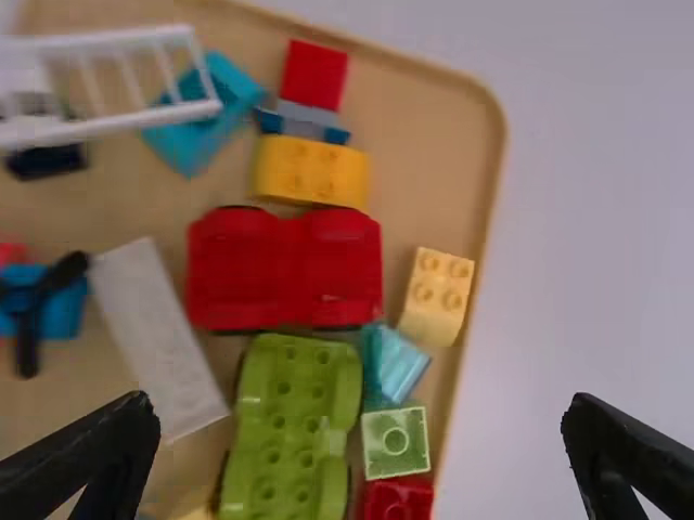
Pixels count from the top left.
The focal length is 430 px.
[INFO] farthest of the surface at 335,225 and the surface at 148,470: the surface at 335,225
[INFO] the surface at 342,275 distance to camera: 0.209 metres
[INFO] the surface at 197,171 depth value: 0.224 metres
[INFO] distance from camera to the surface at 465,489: 0.234 metres
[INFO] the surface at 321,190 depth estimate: 0.215 metres
